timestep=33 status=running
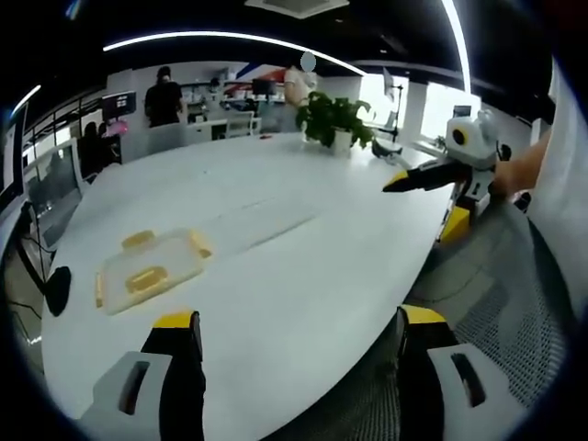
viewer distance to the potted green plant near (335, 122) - 747 mm.
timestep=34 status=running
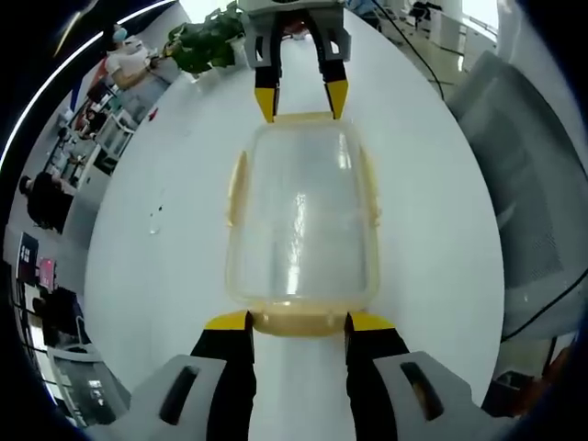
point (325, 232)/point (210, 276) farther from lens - Point (210, 276).
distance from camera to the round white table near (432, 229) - 199 mm.
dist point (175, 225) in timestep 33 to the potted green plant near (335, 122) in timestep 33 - 728 mm.
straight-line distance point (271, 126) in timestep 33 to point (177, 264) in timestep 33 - 3253 mm.
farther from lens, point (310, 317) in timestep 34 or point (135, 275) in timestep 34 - Point (135, 275) in timestep 34.
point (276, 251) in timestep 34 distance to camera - 186 mm.
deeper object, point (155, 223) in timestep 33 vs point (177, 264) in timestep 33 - Point (155, 223) in timestep 33.
